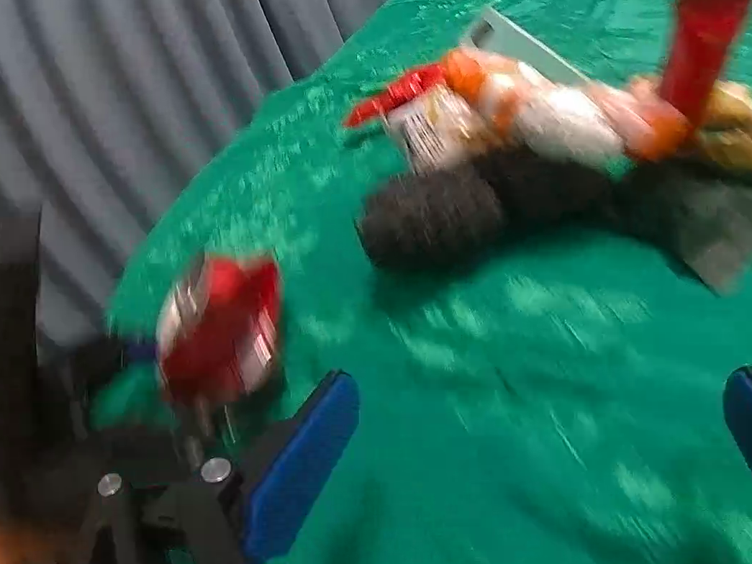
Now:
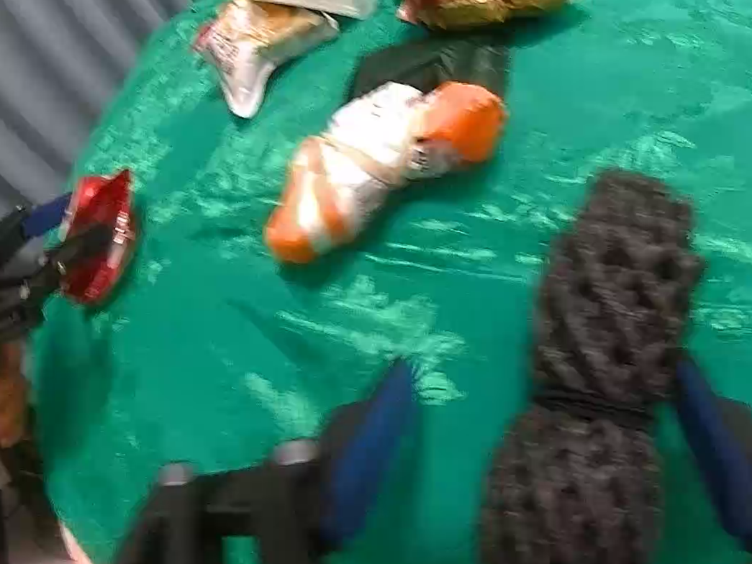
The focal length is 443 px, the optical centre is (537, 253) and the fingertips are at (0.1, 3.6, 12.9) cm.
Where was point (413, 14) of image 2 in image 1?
[659, 151]
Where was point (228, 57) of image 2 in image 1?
[428, 152]
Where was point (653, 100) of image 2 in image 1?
out of view
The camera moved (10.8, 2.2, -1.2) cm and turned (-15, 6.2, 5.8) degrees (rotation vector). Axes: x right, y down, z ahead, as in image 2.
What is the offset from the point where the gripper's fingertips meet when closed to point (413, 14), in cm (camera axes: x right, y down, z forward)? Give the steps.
Same point in image 1: (659, 151)
Lens distortion: too large to triangulate
Estimated depth: about 22.8 cm
Right of the camera: about -7.4 cm
Down from the camera: about -14.2 cm
From the fingertips = (right, down, depth) - fingertips = (-7.4, -14.2, 22.8) - (0.1, 3.6, 12.9) = (-7.5, -17.8, 9.9) cm
Would the fingertips close on that exact spot? no
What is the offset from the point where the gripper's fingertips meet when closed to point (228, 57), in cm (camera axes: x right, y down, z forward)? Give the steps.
Same point in image 1: (428, 152)
Lens distortion: too large to triangulate
Estimated depth: about 20.9 cm
Right of the camera: about -19.6 cm
Down from the camera: about -12.4 cm
From the fingertips = (right, down, depth) - fingertips = (-19.6, -12.4, 20.9) - (0.1, 3.6, 12.9) = (-19.7, -16.0, 8.0) cm
Would the fingertips close on that exact spot? no
